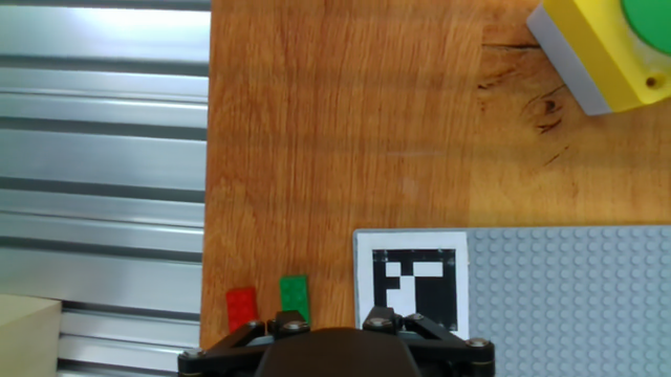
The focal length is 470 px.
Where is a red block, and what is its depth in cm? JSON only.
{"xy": [241, 307], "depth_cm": 29.2}
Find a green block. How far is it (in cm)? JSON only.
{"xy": [296, 296], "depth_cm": 28.8}
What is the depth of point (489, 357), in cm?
12.7
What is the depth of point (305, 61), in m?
0.288
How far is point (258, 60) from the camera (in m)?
0.291
